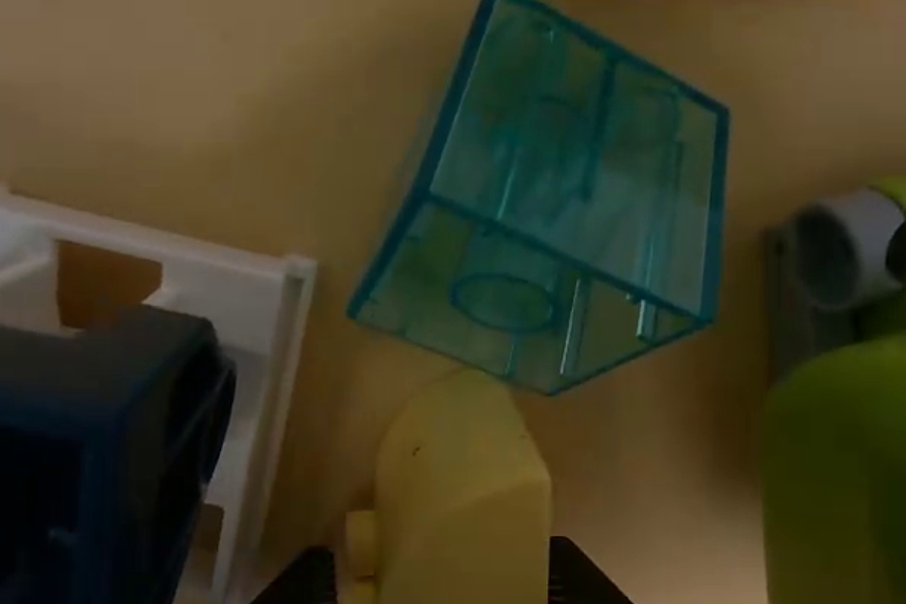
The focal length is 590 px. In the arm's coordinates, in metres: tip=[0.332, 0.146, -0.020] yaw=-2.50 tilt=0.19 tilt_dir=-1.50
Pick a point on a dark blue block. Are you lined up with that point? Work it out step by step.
Dark blue block: at (32, 491)
Where the gripper would land: (440, 574)
Error right in the picture ≈ -0.033 m
Error up in the picture ≈ 0.041 m
Picture right, in the arm's axes = (cos(yaw), sin(yaw)) = (cos(-2.50), sin(-2.50)) = (-0.801, -0.598)
Picture up, in the arm's axes = (-sin(yaw), cos(yaw)) = (0.598, -0.801)
Move = error right × picture right + error up × picture up = -0.033 × (-0.801, -0.598) + 0.041 × (0.598, -0.801) = (0.051, -0.013) m
Target = tip + move = (0.332, 0.146) + (0.051, -0.013) = (0.383, 0.133) m
Distance to move = √(0.051² + (-0.013)²) = 0.053 m
Lined up (within 0.02 m)? 0.053 ≥ 0.02, so no
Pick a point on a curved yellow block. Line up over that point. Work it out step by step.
Curved yellow block: at (462, 535)
Where the gripper would land: (440, 574)
Error right in the picture ≈ 0.000 m
Error up in the picture ≈ 0.022 m
Picture right, in the arm's axes = (cos(yaw), sin(yaw)) = (cos(-2.50), sin(-2.50)) = (-0.801, -0.598)
Picture up, in the arm's axes = (-sin(yaw), cos(yaw)) = (0.598, -0.801)
Move = error right × picture right + error up × picture up = 0.000 × (-0.801, -0.598) + 0.022 × (0.598, -0.801) = (0.013, -0.018) m
Target = tip + move = (0.332, 0.146) + (0.013, -0.018) = (0.345, 0.128) m
Distance to move = √(0.013² + (-0.018)²) = 0.022 m
Lined up before moving (within 0.02 m)? 0.022 ≥ 0.02, so no
